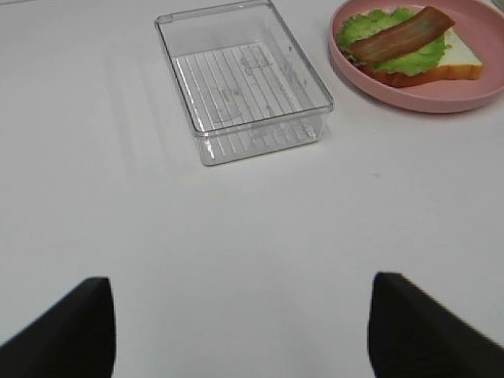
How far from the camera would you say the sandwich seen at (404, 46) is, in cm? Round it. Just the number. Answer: 54
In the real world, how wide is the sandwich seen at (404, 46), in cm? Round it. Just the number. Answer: 14
